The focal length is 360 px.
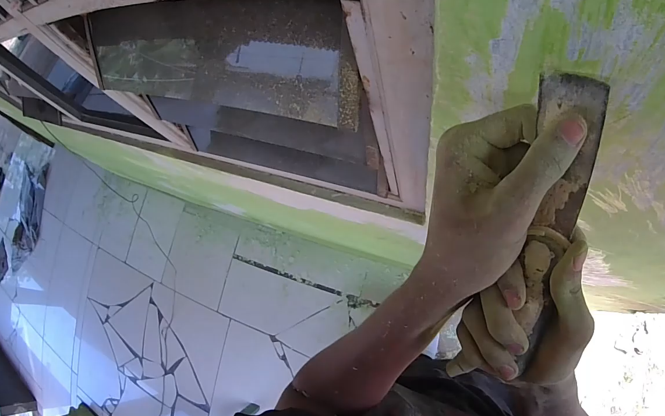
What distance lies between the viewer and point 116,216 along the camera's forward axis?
259.2cm

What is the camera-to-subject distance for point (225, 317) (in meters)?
2.144

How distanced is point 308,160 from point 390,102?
0.346 metres

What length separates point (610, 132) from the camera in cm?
16.2

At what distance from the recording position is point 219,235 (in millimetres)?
2281

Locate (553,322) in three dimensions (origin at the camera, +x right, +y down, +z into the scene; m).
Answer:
(0.125, 0.067, 0.171)

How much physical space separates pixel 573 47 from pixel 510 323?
5.94 inches

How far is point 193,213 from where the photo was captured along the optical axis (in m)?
2.348

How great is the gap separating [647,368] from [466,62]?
9.080ft

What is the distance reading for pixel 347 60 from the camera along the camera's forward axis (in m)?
0.278

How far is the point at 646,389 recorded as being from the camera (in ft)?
4.981

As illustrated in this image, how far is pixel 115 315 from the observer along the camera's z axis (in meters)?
2.344

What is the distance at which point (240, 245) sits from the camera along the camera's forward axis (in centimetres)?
224.0

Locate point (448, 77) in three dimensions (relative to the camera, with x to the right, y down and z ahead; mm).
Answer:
(65, -76, 189)

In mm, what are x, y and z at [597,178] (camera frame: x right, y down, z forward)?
(204, -25, 223)

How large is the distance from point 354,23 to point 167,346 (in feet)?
8.445
